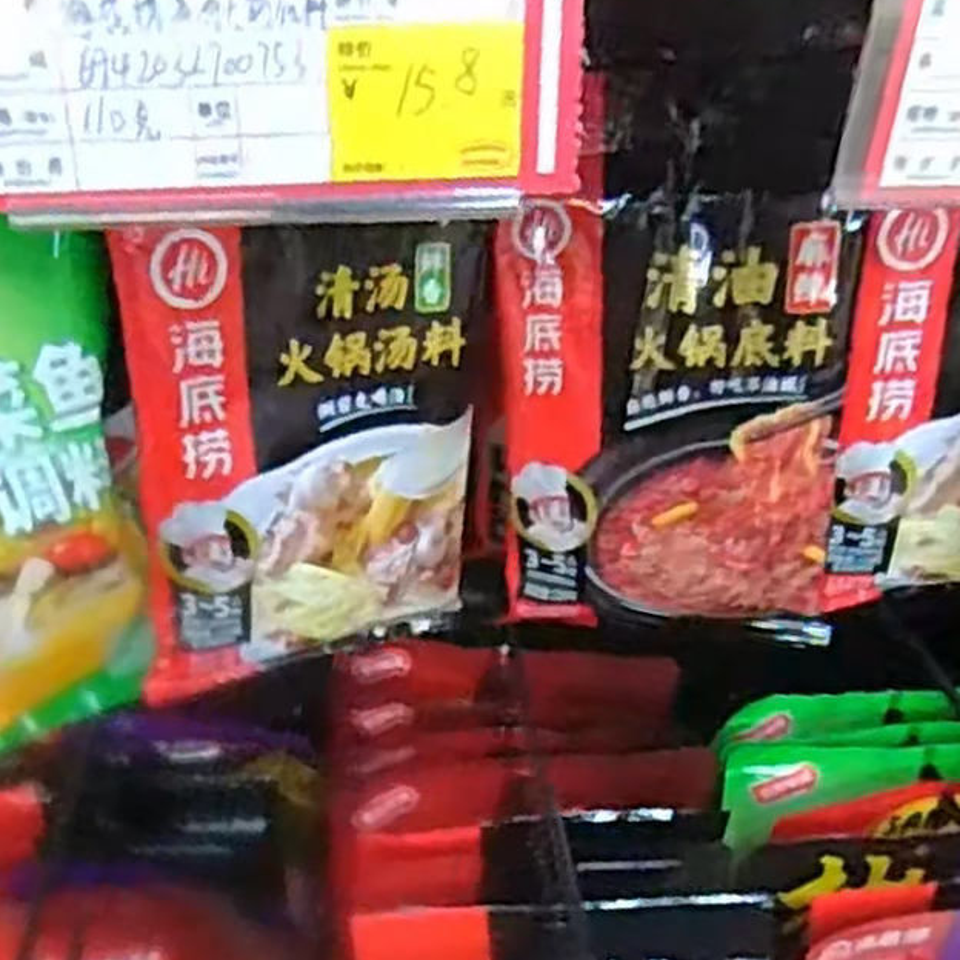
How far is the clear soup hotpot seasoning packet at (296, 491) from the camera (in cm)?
43.3
